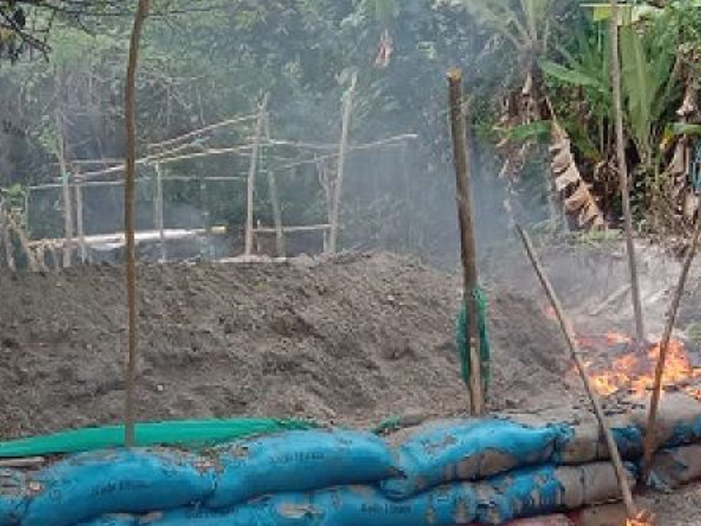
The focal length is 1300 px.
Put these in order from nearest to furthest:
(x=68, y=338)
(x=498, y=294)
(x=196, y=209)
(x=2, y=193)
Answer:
(x=68, y=338) < (x=498, y=294) < (x=2, y=193) < (x=196, y=209)

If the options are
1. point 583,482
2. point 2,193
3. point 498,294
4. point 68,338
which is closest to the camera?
point 583,482

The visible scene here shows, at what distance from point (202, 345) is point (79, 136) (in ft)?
26.2

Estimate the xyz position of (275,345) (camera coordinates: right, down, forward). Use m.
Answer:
(-0.50, 0.55, 8.60)

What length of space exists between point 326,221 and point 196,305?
6.83 metres

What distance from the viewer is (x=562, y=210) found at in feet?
41.0

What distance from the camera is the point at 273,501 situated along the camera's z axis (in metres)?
5.74

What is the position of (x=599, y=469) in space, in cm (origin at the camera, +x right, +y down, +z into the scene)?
(126, 106, 680)

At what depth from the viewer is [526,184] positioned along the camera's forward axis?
13116 millimetres

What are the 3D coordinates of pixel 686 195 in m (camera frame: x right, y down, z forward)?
(2.88, -0.57, 11.82)

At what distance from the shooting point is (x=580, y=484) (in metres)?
6.70

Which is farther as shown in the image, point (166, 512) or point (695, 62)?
point (695, 62)

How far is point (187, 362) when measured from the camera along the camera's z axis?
8.17 meters

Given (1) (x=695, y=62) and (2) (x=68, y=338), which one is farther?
(1) (x=695, y=62)

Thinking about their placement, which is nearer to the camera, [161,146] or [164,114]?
[161,146]

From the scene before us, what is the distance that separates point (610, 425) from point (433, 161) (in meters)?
8.00

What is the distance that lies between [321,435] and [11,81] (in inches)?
413

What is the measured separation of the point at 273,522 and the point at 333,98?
11.1 metres

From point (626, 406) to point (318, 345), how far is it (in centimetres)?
236

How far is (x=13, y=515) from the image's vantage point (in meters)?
5.17

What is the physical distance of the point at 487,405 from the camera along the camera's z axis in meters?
8.14

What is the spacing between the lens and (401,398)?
28.6ft

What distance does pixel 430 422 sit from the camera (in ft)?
21.8
